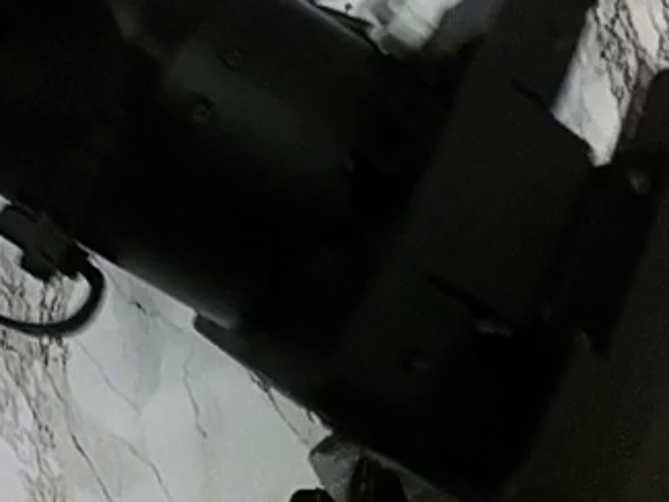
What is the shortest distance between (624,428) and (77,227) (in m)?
0.082

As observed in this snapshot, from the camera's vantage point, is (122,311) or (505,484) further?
(122,311)

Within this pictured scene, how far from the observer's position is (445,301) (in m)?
0.082

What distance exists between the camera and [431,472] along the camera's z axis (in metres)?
0.086

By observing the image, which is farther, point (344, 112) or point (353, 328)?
point (344, 112)

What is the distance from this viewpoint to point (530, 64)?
90 millimetres

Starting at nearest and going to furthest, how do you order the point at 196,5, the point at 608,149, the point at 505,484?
the point at 505,484 < the point at 196,5 < the point at 608,149

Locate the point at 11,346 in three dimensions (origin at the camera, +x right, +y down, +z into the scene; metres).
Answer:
(-0.119, 0.038, 0.245)

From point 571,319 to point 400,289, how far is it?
20 millimetres

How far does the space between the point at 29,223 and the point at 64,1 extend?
37 mm

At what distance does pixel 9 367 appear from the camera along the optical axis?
0.242 metres

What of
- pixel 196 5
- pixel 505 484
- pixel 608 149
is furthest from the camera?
pixel 608 149

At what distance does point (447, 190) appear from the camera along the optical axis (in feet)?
0.274

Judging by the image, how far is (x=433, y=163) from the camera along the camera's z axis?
0.083 meters

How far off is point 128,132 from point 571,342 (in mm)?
64

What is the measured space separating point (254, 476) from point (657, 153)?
0.549ft

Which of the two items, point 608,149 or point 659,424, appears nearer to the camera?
point 659,424

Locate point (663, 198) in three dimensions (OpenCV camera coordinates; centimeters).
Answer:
(3.8, -0.5, 7.6)

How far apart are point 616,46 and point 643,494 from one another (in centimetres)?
19.0

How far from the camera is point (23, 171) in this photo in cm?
9.8

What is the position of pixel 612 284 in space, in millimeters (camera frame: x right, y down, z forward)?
(32, 4, 77)

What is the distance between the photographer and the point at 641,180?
0.080 m

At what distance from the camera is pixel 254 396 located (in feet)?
0.721
